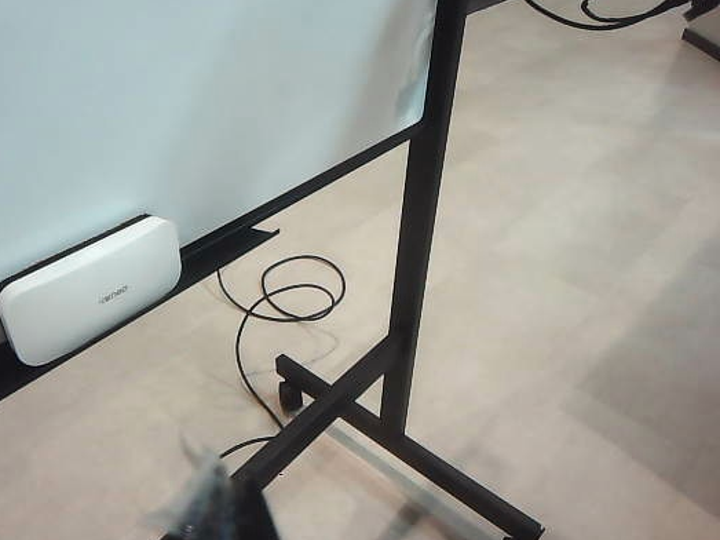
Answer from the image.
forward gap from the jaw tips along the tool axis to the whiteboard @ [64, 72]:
30.6 centimeters
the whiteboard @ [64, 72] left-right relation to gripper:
Left
